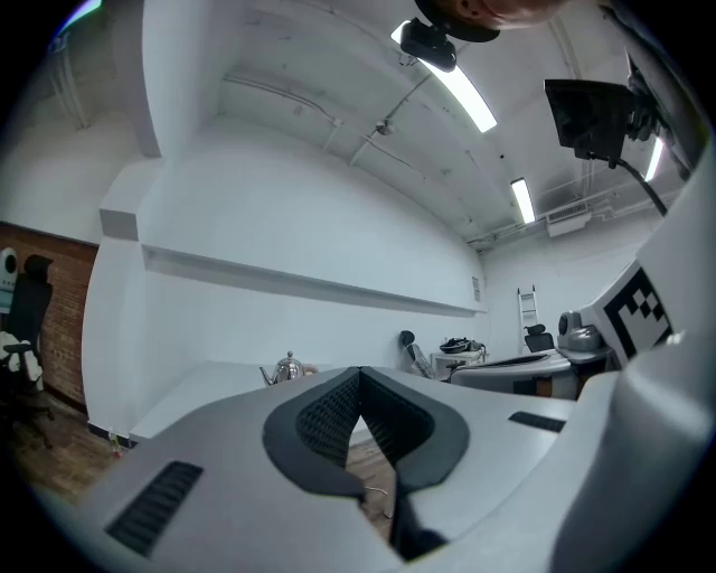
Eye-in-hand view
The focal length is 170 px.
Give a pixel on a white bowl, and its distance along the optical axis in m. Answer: not in view
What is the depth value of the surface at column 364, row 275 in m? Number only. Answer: 1.64
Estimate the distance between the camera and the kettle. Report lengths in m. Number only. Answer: 0.59
